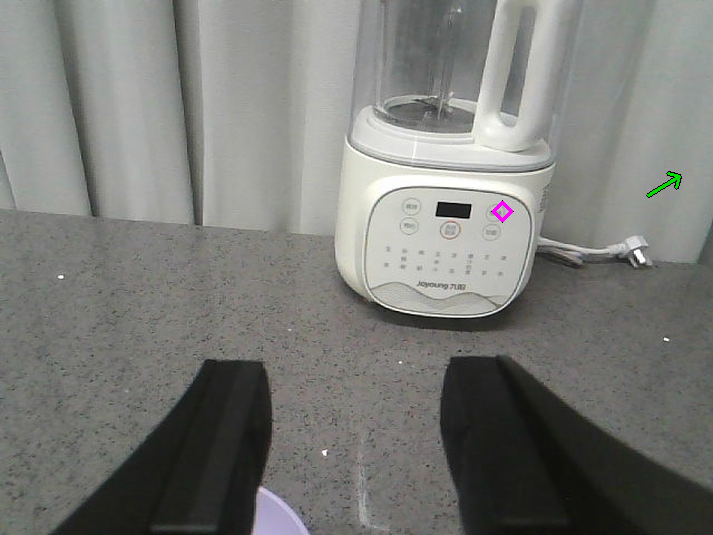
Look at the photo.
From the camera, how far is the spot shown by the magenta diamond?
48.3 centimeters
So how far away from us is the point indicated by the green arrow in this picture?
66.5 centimeters
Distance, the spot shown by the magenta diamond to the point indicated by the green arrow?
32.0 centimeters
